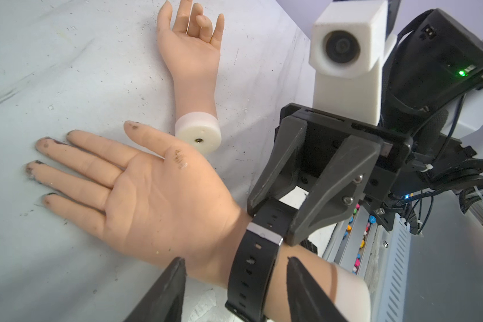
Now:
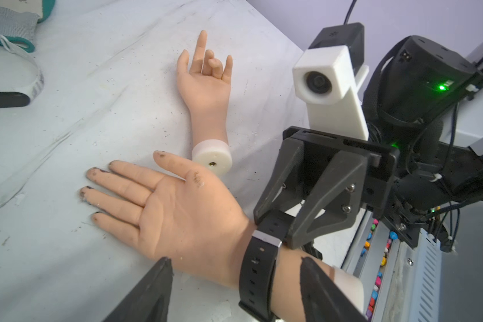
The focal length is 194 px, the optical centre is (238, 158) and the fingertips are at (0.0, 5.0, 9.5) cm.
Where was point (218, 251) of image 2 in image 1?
[202, 245]
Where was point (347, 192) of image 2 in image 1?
[353, 183]
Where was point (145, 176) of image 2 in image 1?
[113, 152]
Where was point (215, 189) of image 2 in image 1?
[200, 172]
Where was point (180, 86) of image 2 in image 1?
[161, 46]
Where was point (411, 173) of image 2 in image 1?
[406, 163]
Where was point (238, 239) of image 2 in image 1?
[228, 232]
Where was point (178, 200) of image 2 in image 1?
[155, 182]
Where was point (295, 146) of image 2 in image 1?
[298, 126]
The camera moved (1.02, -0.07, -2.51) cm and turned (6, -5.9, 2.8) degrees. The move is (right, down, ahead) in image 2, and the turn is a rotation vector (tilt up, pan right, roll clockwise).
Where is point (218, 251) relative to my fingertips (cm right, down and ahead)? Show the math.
Match in image 1: (202, 245)
Lens distortion: small, but non-square pixels can throw off triangulation
Estimated depth ≈ 15.0 cm
Right of the camera ≈ -1.6 cm
Down from the camera ≈ 6.7 cm
Offset = (right, down, depth) - fingertips = (-1.6, 6.7, 15.0) - (0.0, 5.0, 9.5) = (-1.6, 1.7, 5.5) cm
Would closing now pinch that exact spot? no
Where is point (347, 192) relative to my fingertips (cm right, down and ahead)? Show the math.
Match in image 1: (353, 183)
Lens distortion: small
Without the rotation = (353, 183) rotated by (-6, 5.9, -2.8) degrees = (386, 200)
Parallax in x = 386 - 347 = 39 px
Pixels from centre = 386 - 238 = 148 px
Depth = (focal length × move right - pixels from centre × move ahead) / parallax = (194 × 1.02 - 148 × (-2.51)) / 39 = (197.88 - (-371.48)) / 39 = 569.36 / 39 = 14.6 cm
Right of the camera ≈ 8.2 cm
Down from the camera ≈ 2.4 cm
Offset = (right, down, depth) - fingertips = (8.2, 2.4, 14.6) - (0.0, 5.0, 9.5) = (8.2, -2.6, 5.1) cm
Would closing now pinch that exact spot? no
